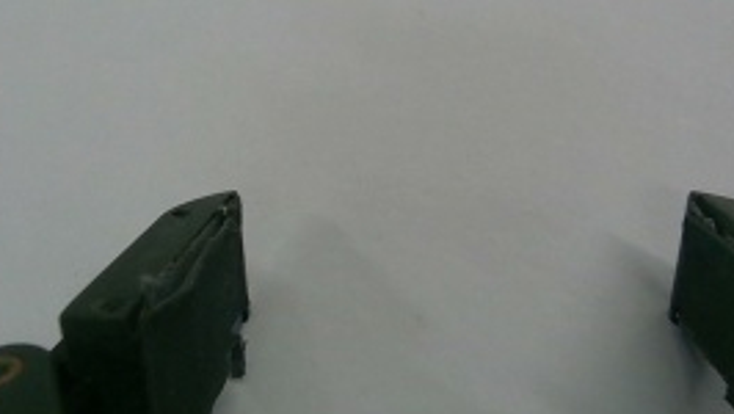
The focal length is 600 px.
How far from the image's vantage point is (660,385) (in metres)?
0.096

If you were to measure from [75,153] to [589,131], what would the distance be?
10.4 cm

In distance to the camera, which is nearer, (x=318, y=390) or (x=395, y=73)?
(x=318, y=390)

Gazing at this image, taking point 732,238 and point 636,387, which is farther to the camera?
point 636,387

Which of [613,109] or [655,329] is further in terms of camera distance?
[613,109]

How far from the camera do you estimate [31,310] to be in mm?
109

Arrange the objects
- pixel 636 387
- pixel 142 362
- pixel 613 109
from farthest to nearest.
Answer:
1. pixel 613 109
2. pixel 636 387
3. pixel 142 362

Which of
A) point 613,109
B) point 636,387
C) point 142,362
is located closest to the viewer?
point 142,362

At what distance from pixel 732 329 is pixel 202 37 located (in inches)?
4.68

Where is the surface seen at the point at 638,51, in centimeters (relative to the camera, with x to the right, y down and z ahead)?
(6.2, -3.5, 13.1)

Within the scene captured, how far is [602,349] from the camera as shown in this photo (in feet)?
0.325

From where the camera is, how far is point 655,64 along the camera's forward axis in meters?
0.129

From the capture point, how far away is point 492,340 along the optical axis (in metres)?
0.101

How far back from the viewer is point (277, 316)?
10.5 centimetres

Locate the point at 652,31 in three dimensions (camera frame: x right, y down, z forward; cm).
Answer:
(6.6, -4.1, 13.4)

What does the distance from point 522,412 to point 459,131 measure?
56 millimetres

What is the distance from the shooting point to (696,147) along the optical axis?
11.8cm

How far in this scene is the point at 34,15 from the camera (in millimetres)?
145

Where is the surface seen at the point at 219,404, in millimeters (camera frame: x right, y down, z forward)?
(-24, 32, 99)

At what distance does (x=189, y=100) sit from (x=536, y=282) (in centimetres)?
8.0

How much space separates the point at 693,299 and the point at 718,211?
0.044 ft

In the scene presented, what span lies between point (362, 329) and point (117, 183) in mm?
57

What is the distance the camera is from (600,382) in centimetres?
9.7
